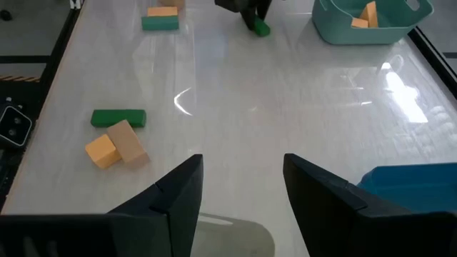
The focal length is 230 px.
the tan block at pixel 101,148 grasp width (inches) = 1.2
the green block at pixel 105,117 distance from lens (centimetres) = 33.6
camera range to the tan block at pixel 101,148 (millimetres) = 294
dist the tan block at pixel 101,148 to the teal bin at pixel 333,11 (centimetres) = 44.9
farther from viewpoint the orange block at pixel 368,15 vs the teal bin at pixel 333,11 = orange block
